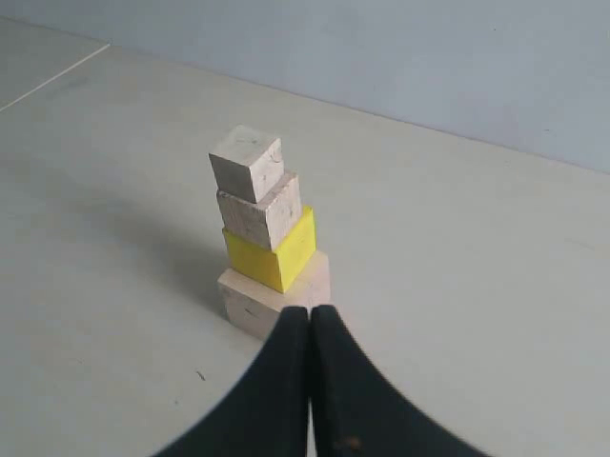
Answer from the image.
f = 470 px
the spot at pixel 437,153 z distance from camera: 27.2 in
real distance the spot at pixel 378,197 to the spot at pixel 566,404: 12.4 in
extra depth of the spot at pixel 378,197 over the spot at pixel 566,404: 8.2 in
